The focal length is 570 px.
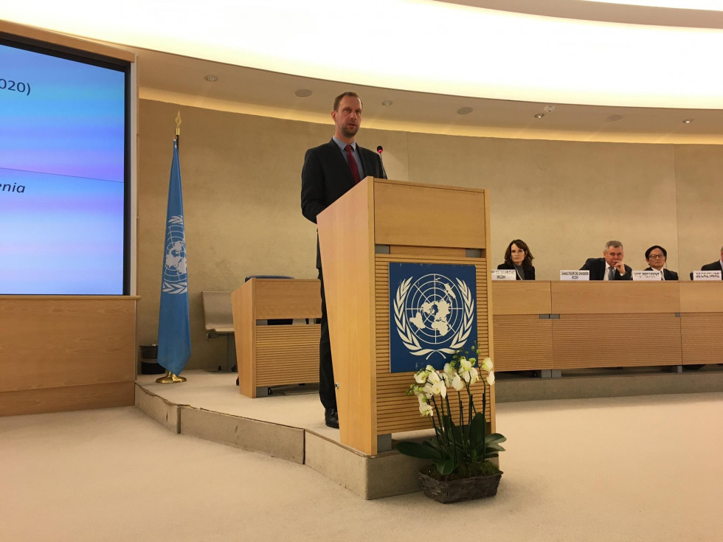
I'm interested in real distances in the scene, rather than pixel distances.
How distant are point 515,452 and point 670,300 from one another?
2663mm

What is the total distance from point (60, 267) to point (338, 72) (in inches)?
135

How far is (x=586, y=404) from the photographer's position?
4141mm

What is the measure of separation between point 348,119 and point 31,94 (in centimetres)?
303

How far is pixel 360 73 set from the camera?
20.4 feet

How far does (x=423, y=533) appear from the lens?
171cm

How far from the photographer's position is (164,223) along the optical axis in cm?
643

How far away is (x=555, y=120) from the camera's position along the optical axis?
7.41m

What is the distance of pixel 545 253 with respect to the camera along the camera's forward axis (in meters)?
7.85

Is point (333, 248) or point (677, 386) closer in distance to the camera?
point (333, 248)

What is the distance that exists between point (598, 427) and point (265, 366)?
208 centimetres

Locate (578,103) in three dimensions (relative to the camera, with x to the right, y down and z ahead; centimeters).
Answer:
(258, -199, 682)

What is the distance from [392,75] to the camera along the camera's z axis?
6.32 meters

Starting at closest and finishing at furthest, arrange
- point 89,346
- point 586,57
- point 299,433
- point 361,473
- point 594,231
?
point 361,473
point 299,433
point 89,346
point 586,57
point 594,231

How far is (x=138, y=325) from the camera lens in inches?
242

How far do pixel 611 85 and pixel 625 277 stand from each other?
2747mm

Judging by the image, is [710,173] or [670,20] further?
[710,173]

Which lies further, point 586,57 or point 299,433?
point 586,57

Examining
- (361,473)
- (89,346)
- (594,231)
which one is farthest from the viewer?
(594,231)

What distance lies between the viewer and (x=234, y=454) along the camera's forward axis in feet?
9.06

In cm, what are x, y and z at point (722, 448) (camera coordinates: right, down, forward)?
(173, 85, 275)

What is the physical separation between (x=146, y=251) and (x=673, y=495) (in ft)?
18.3

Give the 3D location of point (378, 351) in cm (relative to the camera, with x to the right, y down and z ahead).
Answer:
(6, 28, 201)
